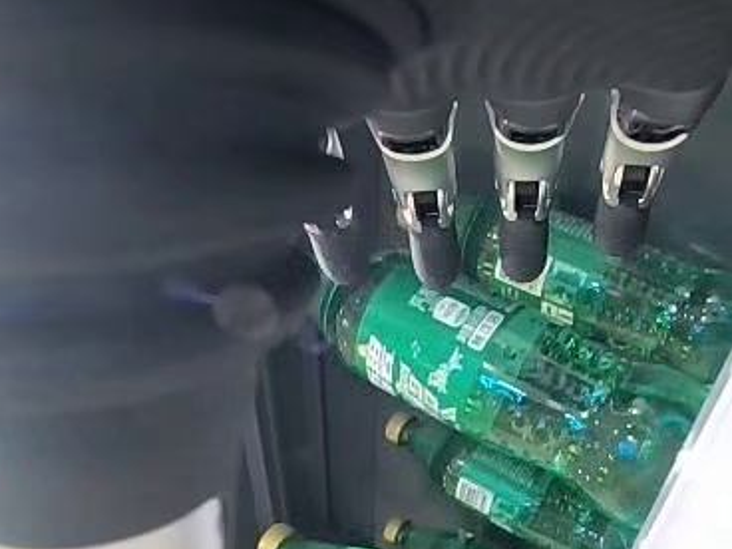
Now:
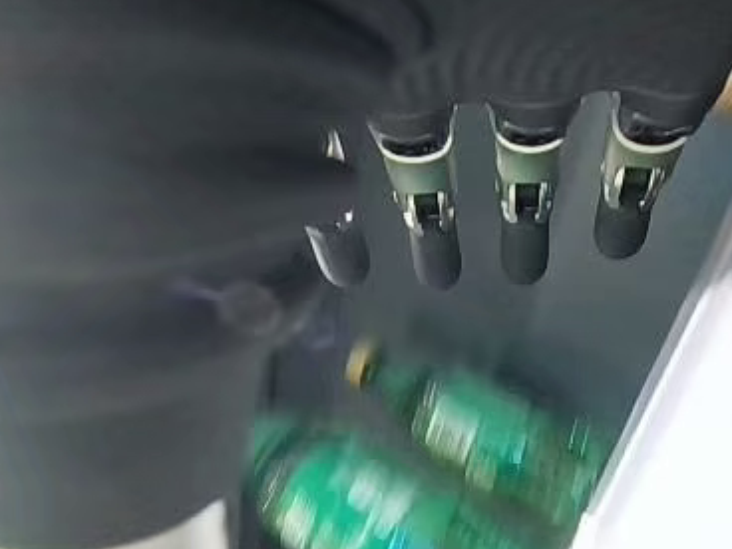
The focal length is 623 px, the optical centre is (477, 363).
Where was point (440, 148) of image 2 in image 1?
on the gripper
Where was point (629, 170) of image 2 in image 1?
on the gripper
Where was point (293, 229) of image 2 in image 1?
on the gripper
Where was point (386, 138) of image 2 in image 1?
on the gripper
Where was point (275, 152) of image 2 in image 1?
on the gripper
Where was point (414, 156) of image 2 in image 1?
on the gripper
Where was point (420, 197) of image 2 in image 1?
on the gripper
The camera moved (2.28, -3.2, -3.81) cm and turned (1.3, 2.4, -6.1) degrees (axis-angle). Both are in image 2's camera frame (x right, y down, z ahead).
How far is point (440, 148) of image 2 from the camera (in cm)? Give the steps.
Match in image 1: it moves with the camera, so can't triangulate
Depth ~ 13.2 cm
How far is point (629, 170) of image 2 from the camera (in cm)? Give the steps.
Match in image 1: it moves with the camera, so can't triangulate
Depth ~ 12.3 cm
